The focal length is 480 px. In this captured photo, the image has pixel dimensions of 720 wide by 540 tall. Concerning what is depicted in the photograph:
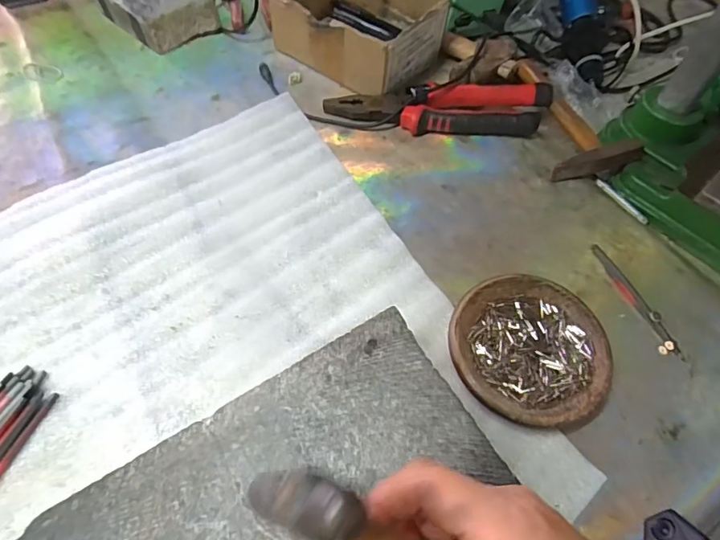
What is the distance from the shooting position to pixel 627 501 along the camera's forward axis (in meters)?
0.301

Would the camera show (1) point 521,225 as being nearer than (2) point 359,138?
Yes

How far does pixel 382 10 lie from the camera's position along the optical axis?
1.840ft

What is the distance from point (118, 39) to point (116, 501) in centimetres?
51.8

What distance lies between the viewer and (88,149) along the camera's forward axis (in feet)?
1.475

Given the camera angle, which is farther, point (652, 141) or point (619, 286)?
point (652, 141)

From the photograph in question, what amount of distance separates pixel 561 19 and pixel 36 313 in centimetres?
62.7

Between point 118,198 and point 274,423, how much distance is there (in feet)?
0.832

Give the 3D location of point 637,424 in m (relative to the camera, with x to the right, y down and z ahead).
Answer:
(0.191, 0.106, 0.330)

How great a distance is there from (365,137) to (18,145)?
32.5cm

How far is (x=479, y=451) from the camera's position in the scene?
0.257 metres

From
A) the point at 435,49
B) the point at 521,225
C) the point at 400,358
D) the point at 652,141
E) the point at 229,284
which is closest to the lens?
the point at 400,358

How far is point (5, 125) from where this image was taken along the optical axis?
18.16 inches

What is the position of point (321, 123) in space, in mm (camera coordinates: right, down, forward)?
(-39, -148, 486)

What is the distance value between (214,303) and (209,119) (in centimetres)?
21.9

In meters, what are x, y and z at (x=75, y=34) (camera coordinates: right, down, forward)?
(-0.325, -0.269, 0.548)

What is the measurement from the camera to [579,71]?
0.544 meters

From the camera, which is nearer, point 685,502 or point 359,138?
point 685,502

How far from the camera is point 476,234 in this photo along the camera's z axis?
0.417m

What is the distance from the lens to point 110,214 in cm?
39.1

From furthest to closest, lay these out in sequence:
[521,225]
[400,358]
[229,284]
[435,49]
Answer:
1. [435,49]
2. [521,225]
3. [229,284]
4. [400,358]

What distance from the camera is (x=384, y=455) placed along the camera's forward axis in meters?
0.253

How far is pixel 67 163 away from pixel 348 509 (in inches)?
16.87
